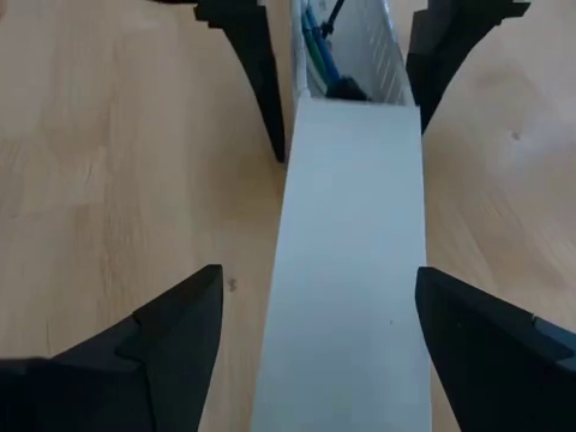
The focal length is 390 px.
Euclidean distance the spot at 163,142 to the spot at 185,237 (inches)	3
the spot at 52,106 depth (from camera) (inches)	10
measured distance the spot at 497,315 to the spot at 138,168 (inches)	8
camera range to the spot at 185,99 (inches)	10
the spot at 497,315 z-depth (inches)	3
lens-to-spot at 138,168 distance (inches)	9
